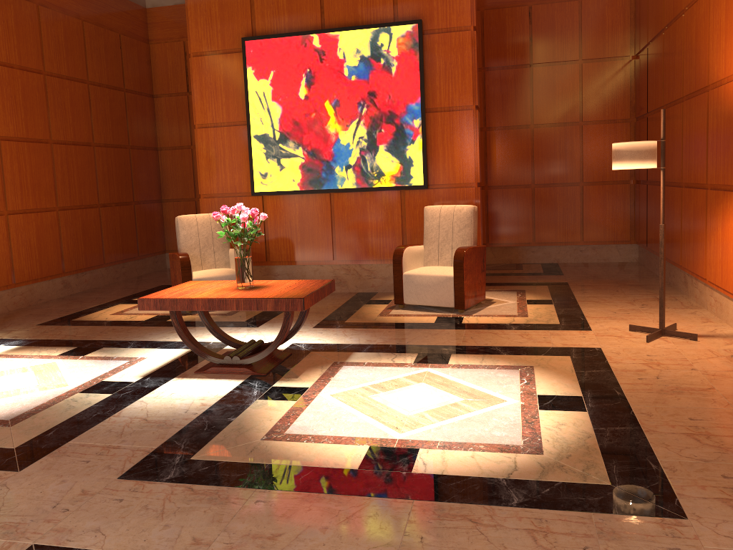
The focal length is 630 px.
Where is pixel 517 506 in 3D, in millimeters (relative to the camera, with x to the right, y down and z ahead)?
(568, 969, 2392)

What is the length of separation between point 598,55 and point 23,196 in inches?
284

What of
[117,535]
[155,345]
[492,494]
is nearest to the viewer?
[117,535]

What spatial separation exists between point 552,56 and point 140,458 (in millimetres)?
7374

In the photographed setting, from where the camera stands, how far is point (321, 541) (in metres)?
2.22

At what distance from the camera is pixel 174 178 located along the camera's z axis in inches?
387

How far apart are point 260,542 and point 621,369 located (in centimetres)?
265

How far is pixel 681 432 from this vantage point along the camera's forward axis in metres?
2.99

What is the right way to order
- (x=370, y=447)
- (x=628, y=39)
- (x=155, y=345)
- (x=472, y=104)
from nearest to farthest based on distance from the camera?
(x=370, y=447) → (x=155, y=345) → (x=472, y=104) → (x=628, y=39)

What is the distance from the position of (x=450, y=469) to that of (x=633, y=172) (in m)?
6.76

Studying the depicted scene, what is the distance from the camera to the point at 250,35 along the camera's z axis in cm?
702

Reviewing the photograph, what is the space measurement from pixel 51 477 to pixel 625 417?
8.99 feet

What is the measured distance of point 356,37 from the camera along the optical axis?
6697 mm

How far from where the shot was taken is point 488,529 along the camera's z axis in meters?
2.25

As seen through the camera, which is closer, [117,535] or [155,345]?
[117,535]

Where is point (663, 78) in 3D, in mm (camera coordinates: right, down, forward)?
(3145, -1814, 6723)

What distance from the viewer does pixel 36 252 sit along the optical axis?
7293 mm

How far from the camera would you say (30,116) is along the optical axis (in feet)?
23.7

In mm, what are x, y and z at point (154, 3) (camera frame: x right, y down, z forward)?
(-3216, -3721, 9612)

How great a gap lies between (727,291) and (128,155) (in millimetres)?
7652

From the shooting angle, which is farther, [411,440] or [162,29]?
[162,29]

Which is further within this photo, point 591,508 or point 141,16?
point 141,16

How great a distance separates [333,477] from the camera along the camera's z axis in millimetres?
2695
